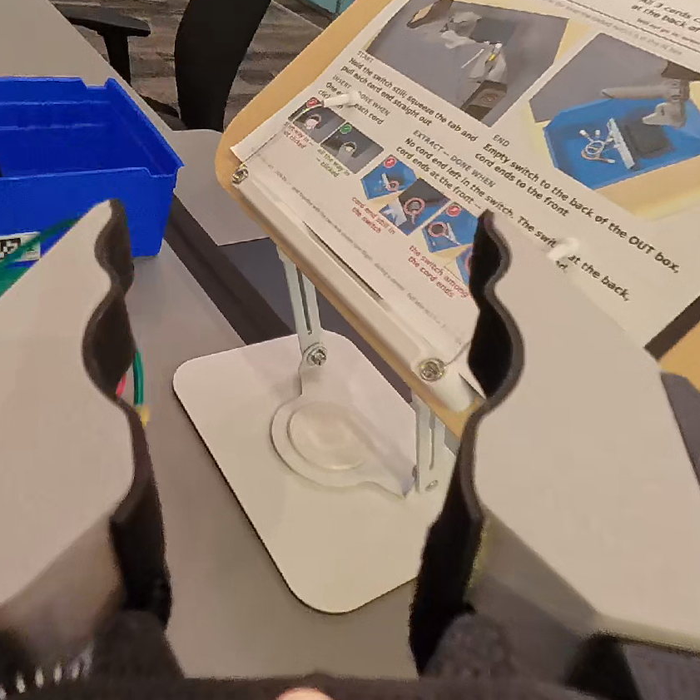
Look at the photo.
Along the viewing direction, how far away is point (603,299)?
0.315 m.
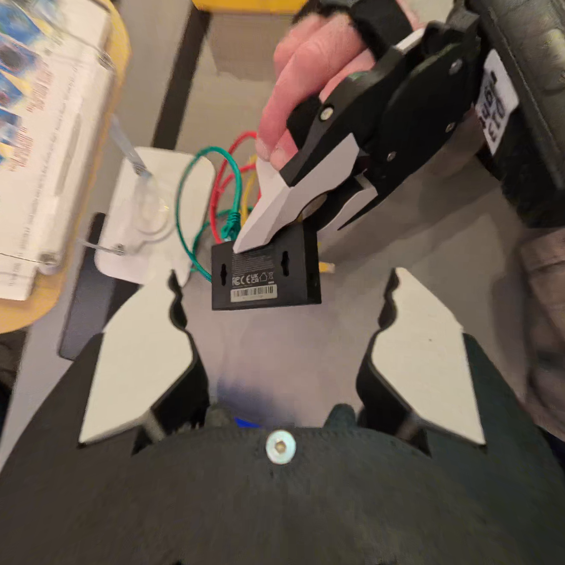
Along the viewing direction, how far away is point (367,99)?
0.107 m.
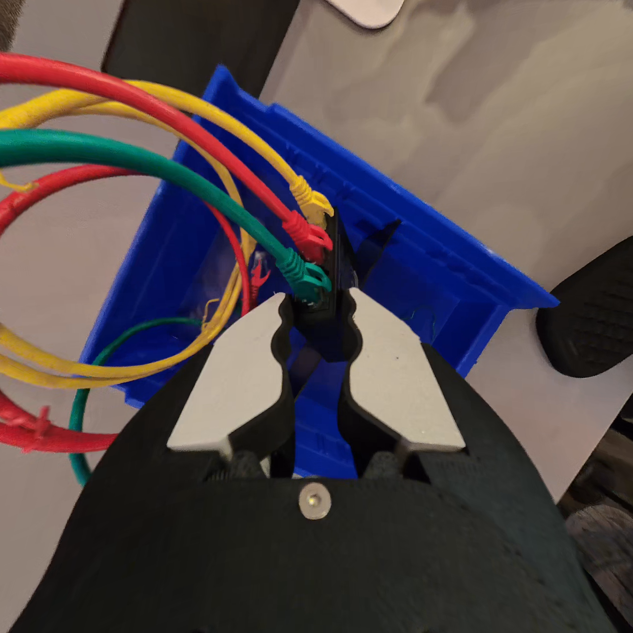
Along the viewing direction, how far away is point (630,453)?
1.349 m.
